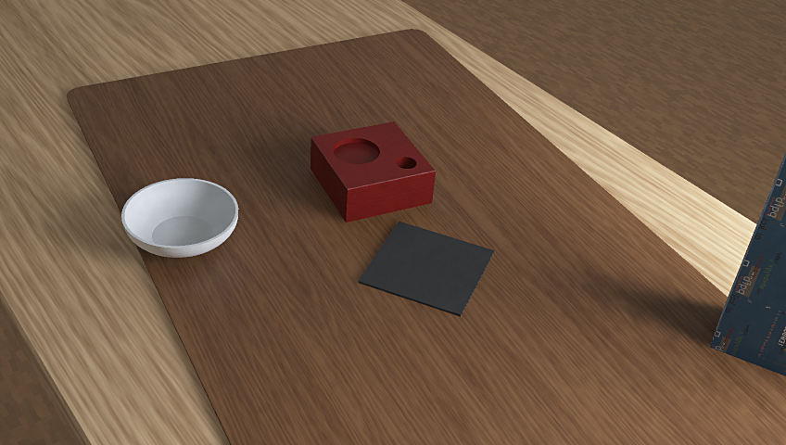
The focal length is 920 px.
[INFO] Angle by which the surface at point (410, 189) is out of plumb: 0°
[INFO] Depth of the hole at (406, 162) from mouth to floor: 10mm
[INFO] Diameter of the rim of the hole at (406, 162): 17mm
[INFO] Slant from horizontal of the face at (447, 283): 0°
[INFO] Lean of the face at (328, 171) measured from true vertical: 1°
